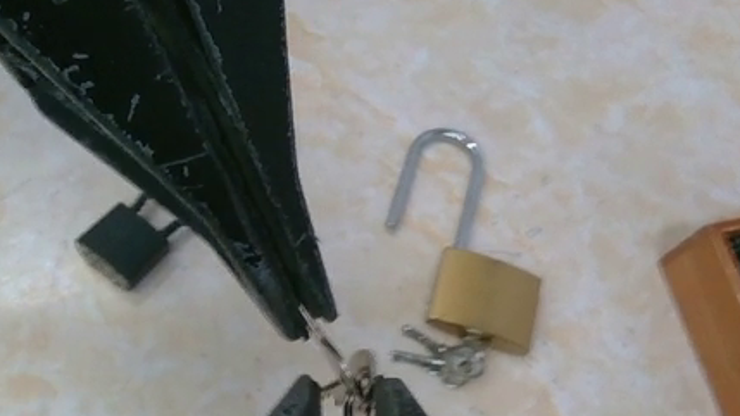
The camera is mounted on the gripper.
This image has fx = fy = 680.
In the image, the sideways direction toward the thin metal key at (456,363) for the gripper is right.
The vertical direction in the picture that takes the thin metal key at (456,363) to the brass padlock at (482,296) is up.
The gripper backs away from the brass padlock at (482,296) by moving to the left.
